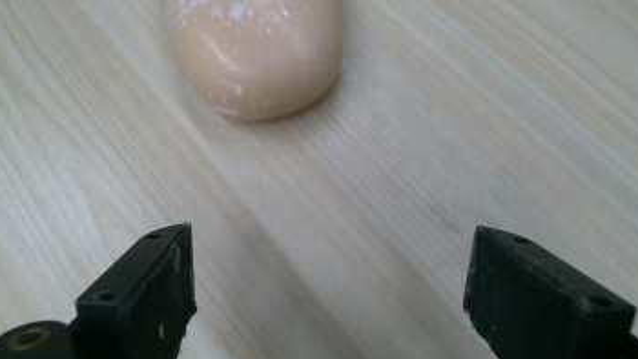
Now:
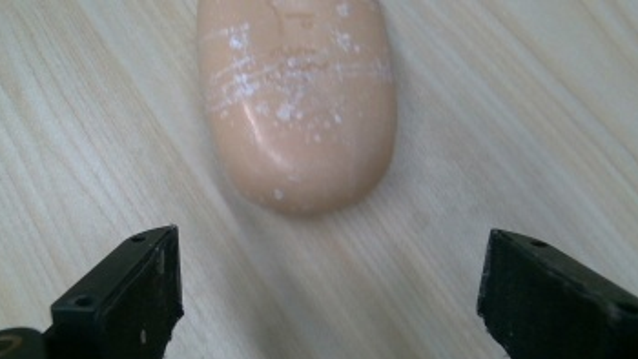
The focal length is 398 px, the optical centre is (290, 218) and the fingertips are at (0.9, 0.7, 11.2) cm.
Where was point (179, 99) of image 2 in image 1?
[145, 40]
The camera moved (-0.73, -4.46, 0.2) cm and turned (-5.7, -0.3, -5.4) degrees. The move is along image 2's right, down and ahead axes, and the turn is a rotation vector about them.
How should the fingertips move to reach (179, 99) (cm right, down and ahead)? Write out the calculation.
In image 1: (145, 40)
Lens distortion: small
Corrected for the turn = (145, 40) rotated by (5.7, 0.3, 5.4) degrees = (160, -23)
Disparity in y = -23 - 99 = -122 px
Pixels from centre = -23 - 218 = -241 px
Depth = (focal length * move down - pixels from centre * move ahead) / disparity = (398 * (-4.46) - (-241) * 0.2) / (-122) = (-1775.08 - (-48.2)) / (-122) = -1726.88 / (-122) = 14.2 cm
Right of the camera = (x - centre x) * depth / focal length = (179 - 290) * 14.2 / 398 = -4.0 cm
Down from the camera = (y - centre y) * depth / focal length = (99 - 218) * 14.2 / 398 = -4.2 cm
From the fingertips = (right, down, depth) - fingertips = (-4.0, -4.2, 14.2) - (0.9, 0.7, 11.2) = (-4.9, -4.9, 3.0) cm
Is that point where the fingertips would close? no
